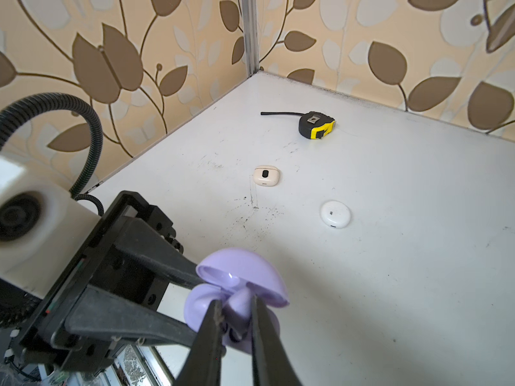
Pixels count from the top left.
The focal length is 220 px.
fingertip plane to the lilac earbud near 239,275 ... 10 mm.
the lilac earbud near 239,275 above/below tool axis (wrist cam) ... 10 mm up.
